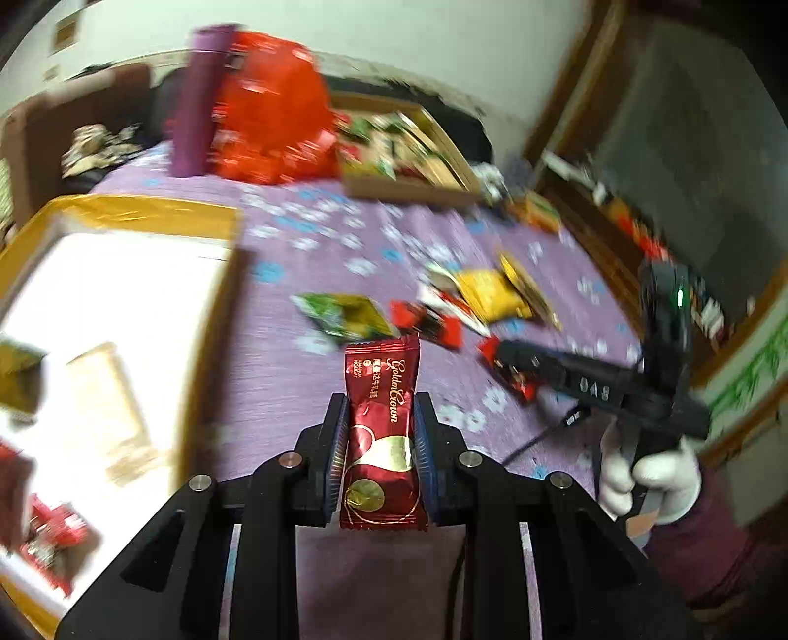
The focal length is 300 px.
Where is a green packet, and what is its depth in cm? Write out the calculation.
Position in the image: (351, 318)
Edges: (343, 341), (345, 294)
Apparent span = √((345 − 343)² + (341 − 294)²) = 47 px
True span ≈ 3.4 cm
Depth = focal length × true span ÷ apparent span = 300 × 3.4 ÷ 47 = 21.7 cm
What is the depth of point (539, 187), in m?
1.330
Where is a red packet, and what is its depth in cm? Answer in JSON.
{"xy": [381, 496], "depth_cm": 8.9}
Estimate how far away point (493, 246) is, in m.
0.406
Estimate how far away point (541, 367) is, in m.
0.192
